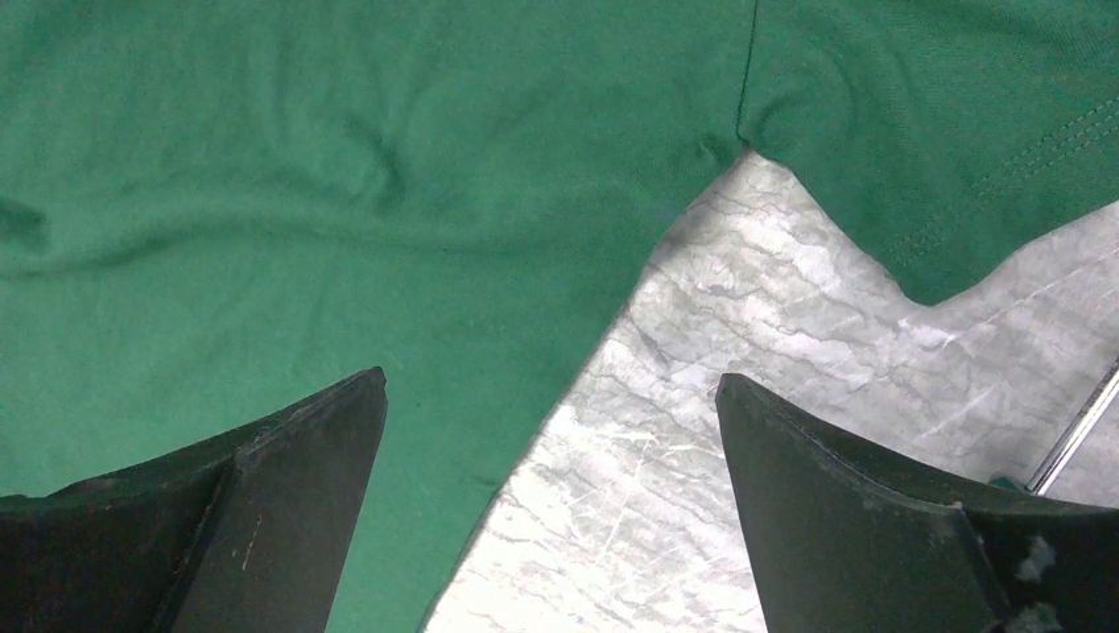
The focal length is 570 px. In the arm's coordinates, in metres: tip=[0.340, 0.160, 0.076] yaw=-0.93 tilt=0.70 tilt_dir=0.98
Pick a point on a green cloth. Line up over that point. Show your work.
Green cloth: pixel (331, 187)
Spot straight below the gripper: (603, 327)
Offset right in the image ~ -0.105 m
Offset up in the image ~ 0.051 m
Image right, in the arm's axes = (cos(yaw), sin(yaw)) = (cos(-0.93), sin(-0.93)) = (0.598, -0.802)
Image up, in the arm's axes = (-sin(yaw), cos(yaw)) = (0.802, 0.598)
Move = offset right * image right + offset up * image up = -0.105 * (0.598, -0.802) + 0.051 * (0.802, 0.598) = (-0.022, 0.115) m
Target = tip + move = (0.340, 0.160) + (-0.022, 0.115) = (0.318, 0.275) m
Distance to move = sqrt((-0.022)**2 + 0.115**2) = 0.117 m
Lined up before the move (within 0.02 m)? 0.117 >= 0.02, so no
